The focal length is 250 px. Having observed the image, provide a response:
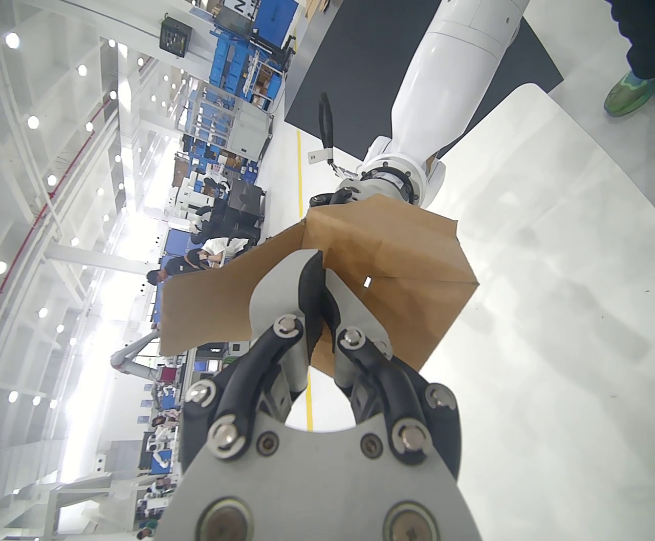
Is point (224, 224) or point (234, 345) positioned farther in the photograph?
point (224, 224)

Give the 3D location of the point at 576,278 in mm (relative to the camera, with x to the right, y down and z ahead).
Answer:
(347, 6, 308)

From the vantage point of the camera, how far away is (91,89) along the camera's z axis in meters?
4.856

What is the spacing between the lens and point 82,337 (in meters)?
5.135

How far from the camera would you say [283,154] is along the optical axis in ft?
14.079

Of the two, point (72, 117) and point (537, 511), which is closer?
point (537, 511)

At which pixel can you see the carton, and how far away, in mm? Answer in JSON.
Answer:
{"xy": [399, 247], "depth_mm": 128}

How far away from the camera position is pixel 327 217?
0.136 meters

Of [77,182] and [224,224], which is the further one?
[77,182]

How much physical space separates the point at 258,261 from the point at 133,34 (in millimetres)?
7483

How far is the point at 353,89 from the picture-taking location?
87.8cm

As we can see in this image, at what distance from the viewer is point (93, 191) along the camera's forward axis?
5583mm

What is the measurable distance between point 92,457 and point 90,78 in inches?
311.18

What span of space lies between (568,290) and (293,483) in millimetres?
435

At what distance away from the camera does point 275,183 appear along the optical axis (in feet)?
14.535

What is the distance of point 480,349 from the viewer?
402mm

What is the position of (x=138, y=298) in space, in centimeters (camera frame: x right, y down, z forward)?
(-428.8, 59.0, 565.0)

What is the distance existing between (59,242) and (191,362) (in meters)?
4.989
